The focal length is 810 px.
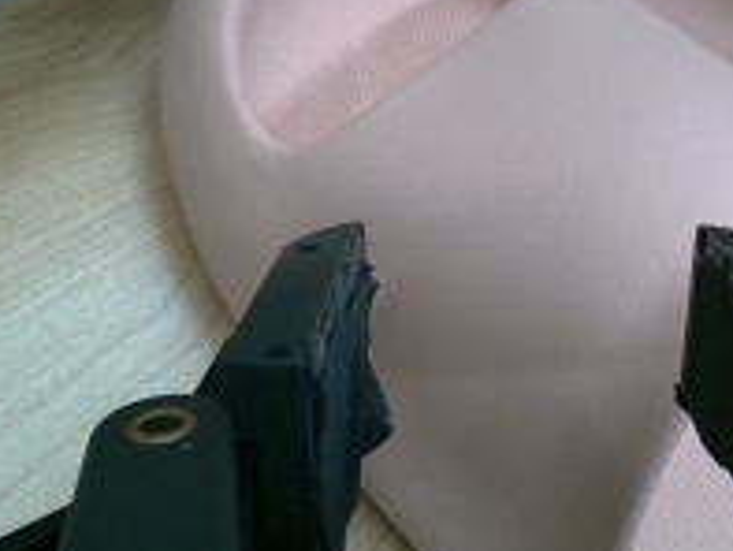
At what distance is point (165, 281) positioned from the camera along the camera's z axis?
0.172 metres

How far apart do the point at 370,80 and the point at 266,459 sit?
0.126m

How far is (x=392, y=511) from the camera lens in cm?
15.8

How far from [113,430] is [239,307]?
8.8cm

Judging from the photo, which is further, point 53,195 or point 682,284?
point 53,195

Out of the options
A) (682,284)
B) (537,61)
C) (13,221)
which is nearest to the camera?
(682,284)

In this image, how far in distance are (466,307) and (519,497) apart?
0.111 ft

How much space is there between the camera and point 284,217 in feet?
0.477

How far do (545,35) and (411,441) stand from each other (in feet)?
0.258

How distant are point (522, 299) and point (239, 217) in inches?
2.24

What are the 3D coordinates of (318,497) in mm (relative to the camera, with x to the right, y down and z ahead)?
(-4, 21, 78)

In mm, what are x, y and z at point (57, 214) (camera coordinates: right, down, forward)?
(-62, -12, 170)

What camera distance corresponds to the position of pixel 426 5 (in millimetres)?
196

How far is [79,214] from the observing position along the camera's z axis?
0.562 feet

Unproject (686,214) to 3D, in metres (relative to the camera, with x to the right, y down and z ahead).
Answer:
(0.051, -0.010, 0.124)

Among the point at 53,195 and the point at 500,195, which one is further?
the point at 53,195

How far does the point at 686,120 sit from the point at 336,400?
8.6 cm

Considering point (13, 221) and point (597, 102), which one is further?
point (13, 221)

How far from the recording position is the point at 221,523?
0.063 meters

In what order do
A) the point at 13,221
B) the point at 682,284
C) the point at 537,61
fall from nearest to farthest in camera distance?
the point at 682,284, the point at 537,61, the point at 13,221

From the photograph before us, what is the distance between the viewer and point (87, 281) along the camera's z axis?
167 millimetres

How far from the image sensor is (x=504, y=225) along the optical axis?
131 mm

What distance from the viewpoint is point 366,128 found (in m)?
0.144
